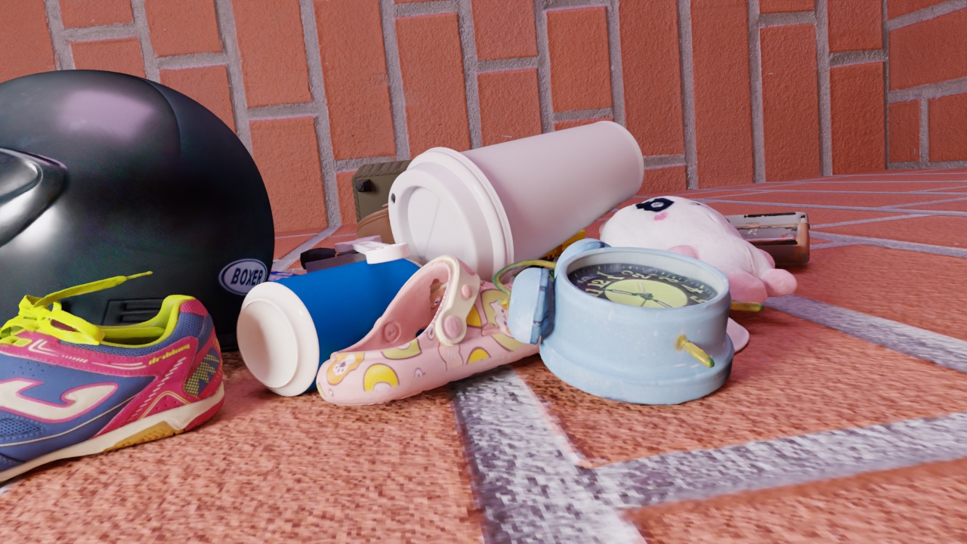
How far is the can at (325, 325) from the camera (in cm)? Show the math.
Opposite edges: (406, 258), (275, 393)
Physical size parallel to the image plane ~ 13.9 cm
Size in the image = sqrt((406 - 275)**2 + (393 - 258)**2) = 188 px
Focal length ~ 690 px
Distance = focal length * physical size / size in the image = 690 * 13.9 / 188 = 51.0 cm
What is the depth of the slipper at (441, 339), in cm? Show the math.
Opposite edges: (316, 374), (508, 311)
Physical size parallel to the image plane ~ 13.8 cm
Size in the image = sqrt((508 - 316)**2 + (374 - 311)**2) = 202 px
Distance = focal length * physical size / size in the image = 690 * 13.8 / 202 = 47.1 cm
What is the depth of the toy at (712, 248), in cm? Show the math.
Opposite edges: (619, 209), (796, 288)
Physical size parallel to the image plane ~ 16.6 cm
Size in the image = sqrt((796 - 619)**2 + (288 - 209)**2) = 194 px
Distance = focal length * physical size / size in the image = 690 * 16.6 / 194 = 59.0 cm
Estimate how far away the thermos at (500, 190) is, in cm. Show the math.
Opposite edges: (389, 221), (643, 181)
Physical size parallel to the image plane ~ 22.6 cm
Size in the image = sqrt((643 - 389)**2 + (221 - 181)**2) = 257 px
Distance = focal length * physical size / size in the image = 690 * 22.6 / 257 = 60.7 cm
